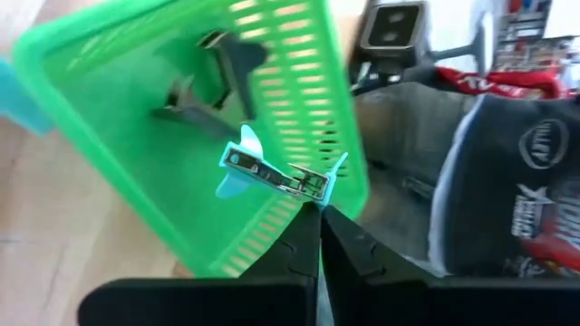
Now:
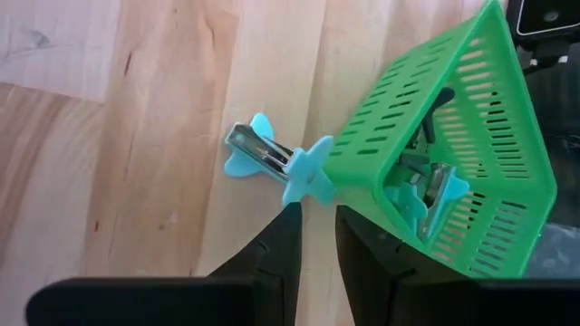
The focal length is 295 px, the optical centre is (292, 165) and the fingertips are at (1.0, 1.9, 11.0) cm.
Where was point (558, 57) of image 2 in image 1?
[391, 75]
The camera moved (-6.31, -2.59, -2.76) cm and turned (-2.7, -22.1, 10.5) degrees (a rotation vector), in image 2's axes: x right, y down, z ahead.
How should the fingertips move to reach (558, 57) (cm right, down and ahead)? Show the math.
Same point in image 1: (391, 75)
Lens distortion: small
Corrected for the turn = (391, 75) rotated by (2.7, 22.1, -10.5) degrees = (521, 3)
Disparity in y = 3 - 57 = -54 px
Pixels from centre = 3 - 165 = -162 px
Depth = (focal length · move down - pixels from centre · move ahead) / disparity = (295 · (-2.59) - (-162) · (-2.76)) / (-54) = (-764.05 - 447.12) / (-54) = -1211.17 / (-54) = 22.4 cm
Right of the camera ≈ 20.5 cm
Down from the camera ≈ -8.4 cm
From the fingertips = (right, down, depth) - fingertips = (20.5, -8.4, 22.4) - (1.0, 1.9, 11.0) = (19.5, -10.3, 11.4) cm
Between the fingers? no
